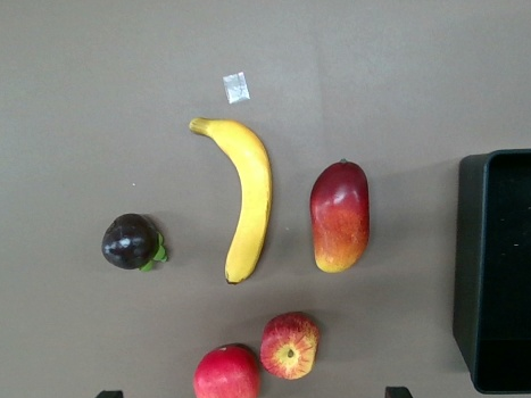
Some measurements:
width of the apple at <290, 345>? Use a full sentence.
The breadth of the apple at <290, 345> is about 59 mm.
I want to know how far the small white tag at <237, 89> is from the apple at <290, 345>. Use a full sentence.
The small white tag at <237, 89> and the apple at <290, 345> are 286 mm apart.
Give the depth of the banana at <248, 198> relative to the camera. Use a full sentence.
The camera is separated from the banana at <248, 198> by 474 mm.
